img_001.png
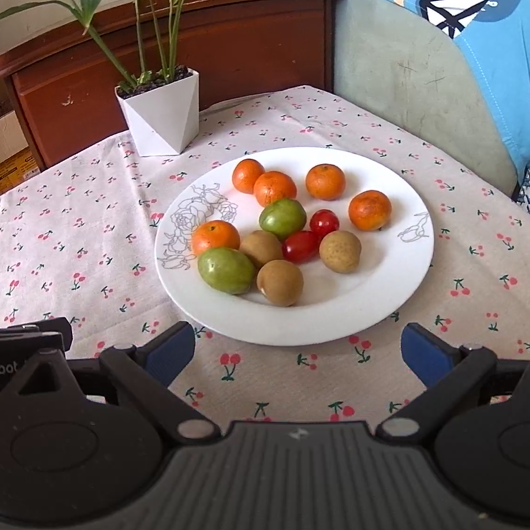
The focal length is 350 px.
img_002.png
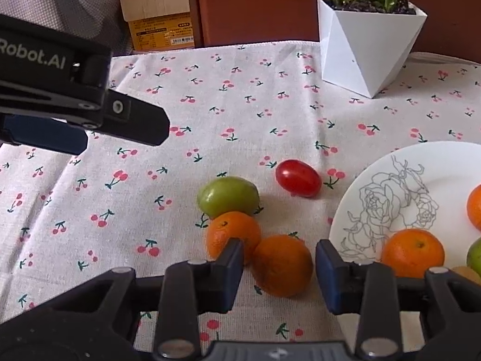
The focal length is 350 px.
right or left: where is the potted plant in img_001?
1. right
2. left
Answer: 2.
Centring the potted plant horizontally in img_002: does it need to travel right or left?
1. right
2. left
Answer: 2.
